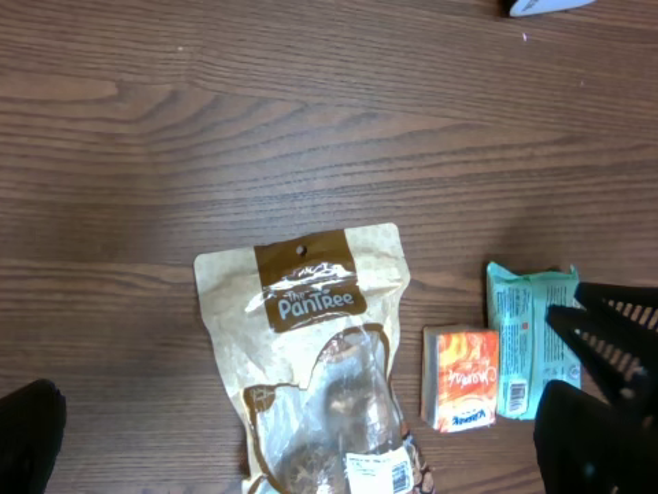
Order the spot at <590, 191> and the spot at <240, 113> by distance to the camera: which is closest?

spot at <240, 113>

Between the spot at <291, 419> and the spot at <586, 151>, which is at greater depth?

spot at <586, 151>

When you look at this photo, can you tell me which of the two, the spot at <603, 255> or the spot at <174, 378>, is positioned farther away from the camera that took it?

spot at <603, 255>

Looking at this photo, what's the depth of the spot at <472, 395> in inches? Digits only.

13.5

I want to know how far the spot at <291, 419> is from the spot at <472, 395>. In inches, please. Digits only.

5.4

